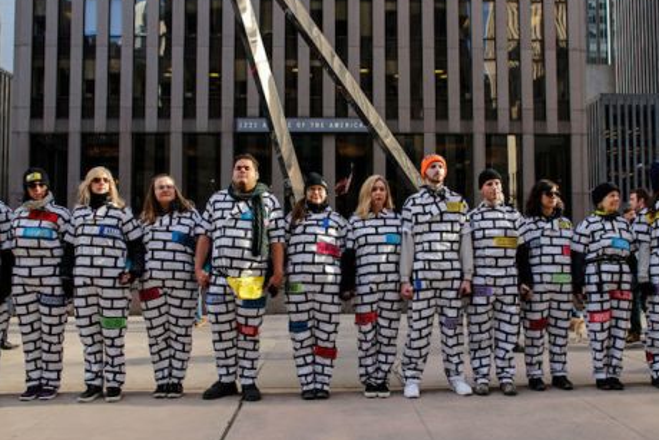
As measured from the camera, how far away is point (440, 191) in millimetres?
6604

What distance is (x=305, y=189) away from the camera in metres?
6.64

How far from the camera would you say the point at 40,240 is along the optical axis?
6388mm

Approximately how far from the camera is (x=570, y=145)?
39533mm

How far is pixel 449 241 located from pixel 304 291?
142cm

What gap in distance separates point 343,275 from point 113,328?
2.11m

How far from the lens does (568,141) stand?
39.7 m

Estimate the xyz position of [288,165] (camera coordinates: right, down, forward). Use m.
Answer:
(-0.68, -0.92, 11.88)

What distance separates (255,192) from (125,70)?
35.9 m

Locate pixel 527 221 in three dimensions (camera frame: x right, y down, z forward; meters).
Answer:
(1.97, 0.01, 6.89)

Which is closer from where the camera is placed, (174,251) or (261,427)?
(261,427)

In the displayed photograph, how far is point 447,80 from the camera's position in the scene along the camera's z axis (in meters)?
39.7

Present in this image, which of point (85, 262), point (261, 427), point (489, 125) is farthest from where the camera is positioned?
point (489, 125)

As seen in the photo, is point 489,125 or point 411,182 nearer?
point 411,182

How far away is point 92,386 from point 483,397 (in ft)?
11.7

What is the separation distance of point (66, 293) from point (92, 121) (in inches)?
1399

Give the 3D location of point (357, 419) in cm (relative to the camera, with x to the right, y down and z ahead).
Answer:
(22, 158, 553)

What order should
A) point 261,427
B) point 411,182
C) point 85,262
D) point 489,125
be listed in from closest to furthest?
1. point 261,427
2. point 85,262
3. point 411,182
4. point 489,125

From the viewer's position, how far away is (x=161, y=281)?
20.9 ft

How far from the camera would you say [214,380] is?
7.49m

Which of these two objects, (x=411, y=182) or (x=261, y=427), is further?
(x=411, y=182)

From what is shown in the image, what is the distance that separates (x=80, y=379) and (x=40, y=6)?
37.7 metres

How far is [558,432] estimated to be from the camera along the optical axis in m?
4.96
